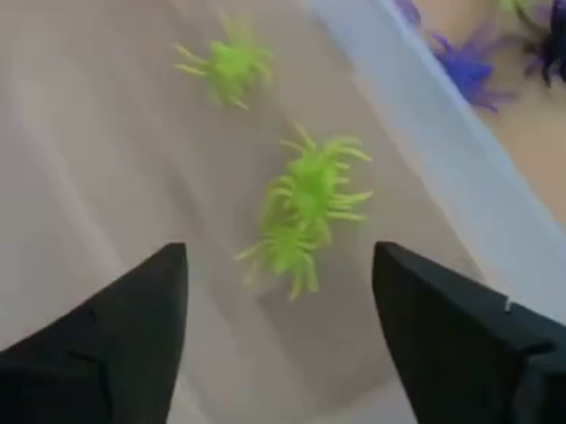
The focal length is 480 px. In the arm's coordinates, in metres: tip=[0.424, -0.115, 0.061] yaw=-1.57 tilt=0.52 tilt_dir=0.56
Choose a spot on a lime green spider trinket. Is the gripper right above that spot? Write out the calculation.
Lime green spider trinket: pixel (307, 203)
Spot straight below the gripper: (320, 246)
Error right in the image ~ -0.004 m
Error up in the image ~ 0.014 m
Image right, in the arm's axes = (cos(yaw), sin(yaw)) = (cos(-1.57), sin(-1.57)) = (0.001, -1.000)
Image up, in the arm's axes = (-sin(yaw), cos(yaw)) = (1.000, 0.001)
Move = error right * image right + error up * image up = -0.004 * (0.001, -1.000) + 0.014 * (1.000, 0.001) = (0.014, 0.004) m
Goal = tip + move = (0.424, -0.115) + (0.014, 0.004) = (0.438, -0.111) m
Distance to move = sqrt(0.014**2 + 0.004**2) = 0.015 m
Lined up (within 0.02 m)? 0.015 < 0.02, so yes
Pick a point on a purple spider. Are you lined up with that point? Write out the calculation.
Purple spider: pixel (469, 71)
Spot straight below the gripper: (320, 246)
Error right in the image ~ 0.048 m
Error up in the image ~ 0.056 m
Image right, in the arm's axes = (cos(yaw), sin(yaw)) = (cos(-1.57), sin(-1.57)) = (0.001, -1.000)
Image up, in the arm's axes = (-sin(yaw), cos(yaw)) = (1.000, 0.001)
Move = error right * image right + error up * image up = 0.048 * (0.001, -1.000) + 0.056 * (1.000, 0.001) = (0.056, -0.048) m
Goal = tip + move = (0.424, -0.115) + (0.056, -0.048) = (0.480, -0.163) m
Distance to move = sqrt(0.056**2 + (-0.048)**2) = 0.074 m
Lined up (within 0.02 m)? 0.074 >= 0.02, so no
